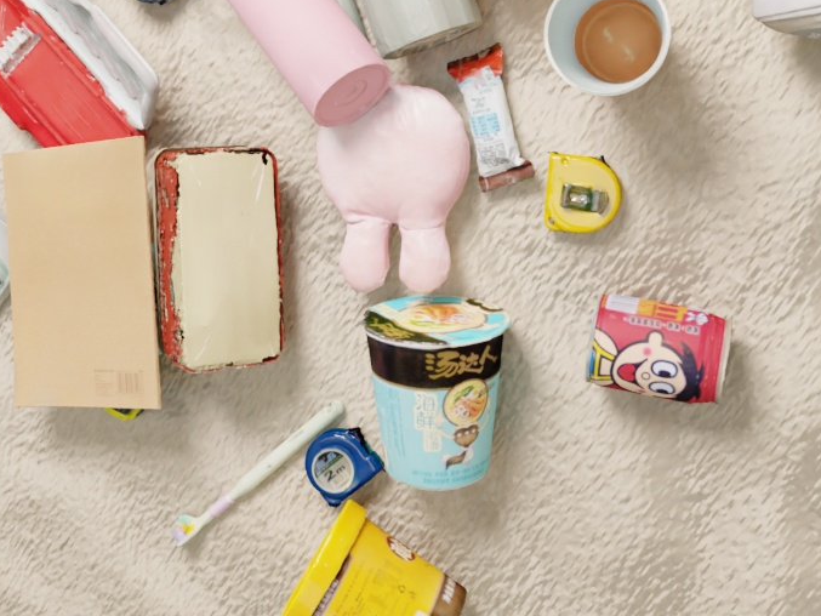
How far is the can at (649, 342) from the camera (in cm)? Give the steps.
Opposite edges: (592, 337), (727, 363)
Real size ≈ 9.7 cm
Size in the image = √((727 - 592)² + (363 - 337)²) = 137 px
Focal length ≈ 1110 px
Distance from the camera = focal length × real size / size in the image = 1110 × 9.7 / 137 = 78.6 cm
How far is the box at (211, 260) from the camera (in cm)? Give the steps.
Opposite edges: (216, 146), (221, 369)
Real size ≈ 17.0 cm
Size in the image = √((221 - 216)² + (369 - 146)²) = 223 px
Distance from the camera = focal length × real size / size in the image = 1110 × 17.0 / 223 = 84.6 cm
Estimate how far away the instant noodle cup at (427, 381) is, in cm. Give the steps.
Opposite edges: (436, 295), (436, 490)
Real size ≈ 14.4 cm
Size in the image = 490 - 295 = 195 px
Distance from the camera = focal length × real size / size in the image = 1110 × 14.4 / 195 = 82.0 cm
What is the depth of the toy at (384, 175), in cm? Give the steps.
Opposite edges: (411, 85), (411, 291)
Real size ≈ 15.5 cm
Size in the image = 291 - 85 = 206 px
Distance from the camera = focal length × real size / size in the image = 1110 × 15.5 / 206 = 83.5 cm
